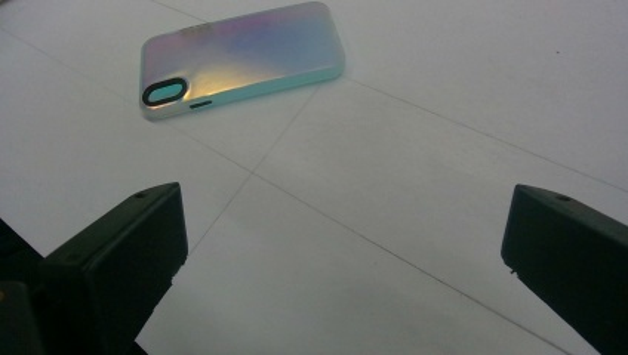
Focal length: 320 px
The photo places the phone case at [245, 55] at a depth of 9.2 in.
The range from the camera to the spot at pixel [225, 246] is 7.2 in.
Between the spot at pixel [424, 264] and the spot at pixel [215, 58], the one that comes first in depth is the spot at pixel [424, 264].
